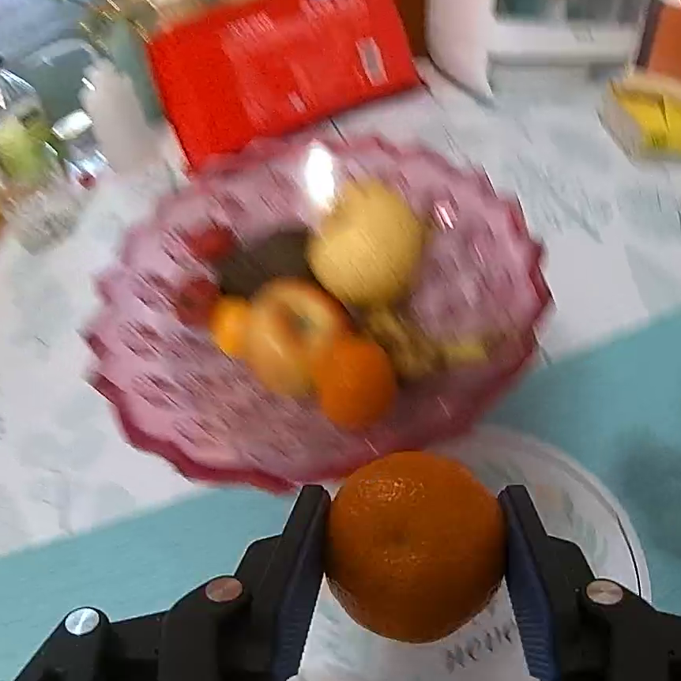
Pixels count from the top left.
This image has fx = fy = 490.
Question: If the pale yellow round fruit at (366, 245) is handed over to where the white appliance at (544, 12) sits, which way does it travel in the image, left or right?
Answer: right

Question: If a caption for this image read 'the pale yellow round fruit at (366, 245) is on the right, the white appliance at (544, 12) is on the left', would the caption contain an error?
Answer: yes

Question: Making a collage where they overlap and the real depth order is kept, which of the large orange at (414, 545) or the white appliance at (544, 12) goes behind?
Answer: the white appliance

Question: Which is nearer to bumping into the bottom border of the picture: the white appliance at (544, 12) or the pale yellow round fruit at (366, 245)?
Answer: the pale yellow round fruit

